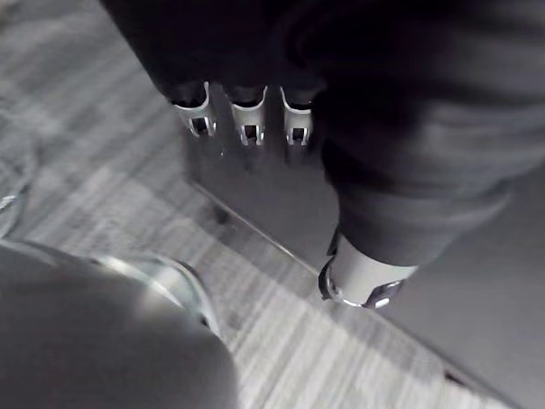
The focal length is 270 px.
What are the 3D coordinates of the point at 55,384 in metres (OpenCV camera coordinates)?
(-0.094, 0.078, 0.120)

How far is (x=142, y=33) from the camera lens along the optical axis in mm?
67

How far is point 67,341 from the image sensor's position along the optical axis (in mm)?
133

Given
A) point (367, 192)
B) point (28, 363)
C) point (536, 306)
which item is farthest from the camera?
point (536, 306)

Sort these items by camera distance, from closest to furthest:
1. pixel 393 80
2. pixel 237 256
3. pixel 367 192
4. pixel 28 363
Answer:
pixel 393 80 < pixel 367 192 < pixel 28 363 < pixel 237 256

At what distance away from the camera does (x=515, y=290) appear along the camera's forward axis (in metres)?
0.22

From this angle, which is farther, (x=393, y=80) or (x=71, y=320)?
(x=71, y=320)

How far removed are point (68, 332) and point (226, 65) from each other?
0.15 metres

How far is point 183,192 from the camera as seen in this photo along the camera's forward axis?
0.62m

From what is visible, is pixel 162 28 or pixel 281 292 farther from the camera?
pixel 281 292

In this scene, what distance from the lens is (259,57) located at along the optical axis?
0.07m

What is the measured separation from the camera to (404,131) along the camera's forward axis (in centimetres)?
5.6

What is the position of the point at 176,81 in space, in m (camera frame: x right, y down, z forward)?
(-0.028, -0.036, 0.082)

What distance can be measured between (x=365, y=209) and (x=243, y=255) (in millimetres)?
571

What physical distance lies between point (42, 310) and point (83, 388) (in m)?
0.04

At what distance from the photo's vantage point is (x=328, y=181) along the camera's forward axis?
88 mm

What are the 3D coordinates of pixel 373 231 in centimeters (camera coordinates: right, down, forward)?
(3.4, 0.9, 8.9)

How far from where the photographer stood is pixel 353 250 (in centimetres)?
11.1

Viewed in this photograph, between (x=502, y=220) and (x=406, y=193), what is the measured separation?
0.15 m

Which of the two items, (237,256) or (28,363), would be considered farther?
(237,256)

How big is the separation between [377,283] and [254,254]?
0.53 meters

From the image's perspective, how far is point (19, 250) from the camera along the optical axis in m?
0.16

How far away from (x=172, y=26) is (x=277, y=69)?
2.5cm
